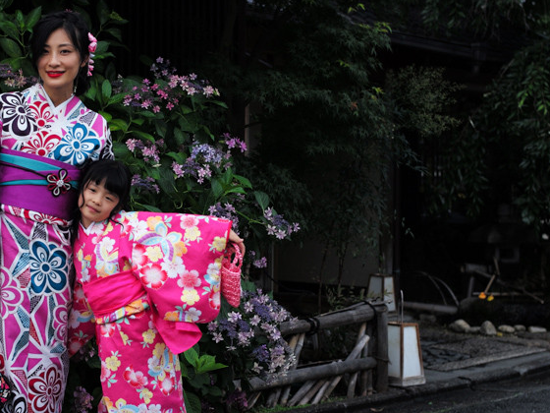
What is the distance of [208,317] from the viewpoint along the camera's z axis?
4136 mm

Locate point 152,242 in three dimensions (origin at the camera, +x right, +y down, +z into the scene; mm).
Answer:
(-587, 172, 4084)

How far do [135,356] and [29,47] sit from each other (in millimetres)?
1851

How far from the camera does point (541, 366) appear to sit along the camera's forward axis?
335 inches

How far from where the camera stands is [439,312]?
1136 cm

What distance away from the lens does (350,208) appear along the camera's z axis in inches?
296

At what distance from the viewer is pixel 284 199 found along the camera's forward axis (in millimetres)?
6685

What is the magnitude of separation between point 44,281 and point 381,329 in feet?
11.6

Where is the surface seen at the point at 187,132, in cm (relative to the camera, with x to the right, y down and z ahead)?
(-55, -46, 533)

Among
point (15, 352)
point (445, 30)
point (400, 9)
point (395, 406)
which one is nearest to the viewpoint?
point (15, 352)

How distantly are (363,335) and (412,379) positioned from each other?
2.10 feet

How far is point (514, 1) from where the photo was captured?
9.79 metres

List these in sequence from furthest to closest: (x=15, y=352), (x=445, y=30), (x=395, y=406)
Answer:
(x=445, y=30)
(x=395, y=406)
(x=15, y=352)

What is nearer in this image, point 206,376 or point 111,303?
point 111,303

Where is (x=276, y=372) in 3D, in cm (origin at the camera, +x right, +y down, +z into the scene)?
(1, 113, 583)

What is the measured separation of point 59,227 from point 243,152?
2.71m

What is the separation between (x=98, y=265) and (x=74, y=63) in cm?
99

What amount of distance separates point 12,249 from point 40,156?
46cm

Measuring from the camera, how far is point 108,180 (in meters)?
4.02

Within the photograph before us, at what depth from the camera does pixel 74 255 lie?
13.7 ft

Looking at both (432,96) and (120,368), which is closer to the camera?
(120,368)

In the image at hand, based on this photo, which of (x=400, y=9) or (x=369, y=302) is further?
(x=400, y=9)

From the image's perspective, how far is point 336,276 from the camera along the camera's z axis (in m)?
11.4
